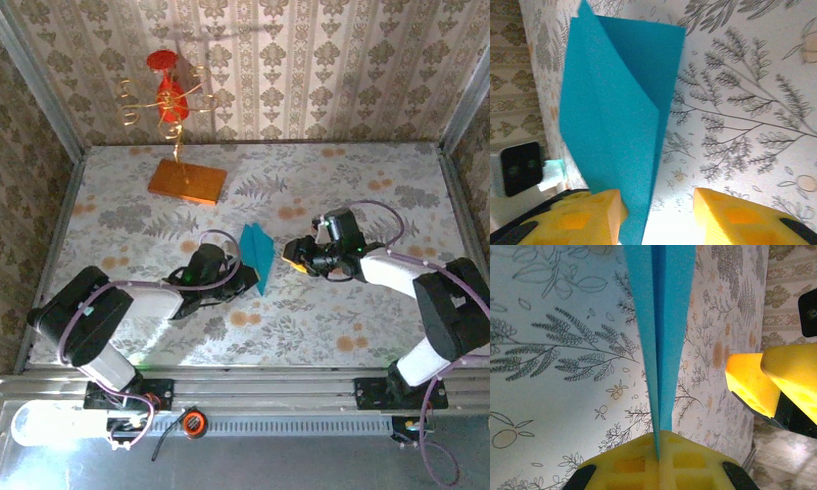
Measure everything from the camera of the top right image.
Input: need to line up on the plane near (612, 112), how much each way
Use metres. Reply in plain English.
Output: 0.030 m to the left and 0.019 m up to line up with the plane near (612, 112).
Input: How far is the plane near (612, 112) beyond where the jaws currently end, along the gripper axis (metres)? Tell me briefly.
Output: Estimated 0.060 m.
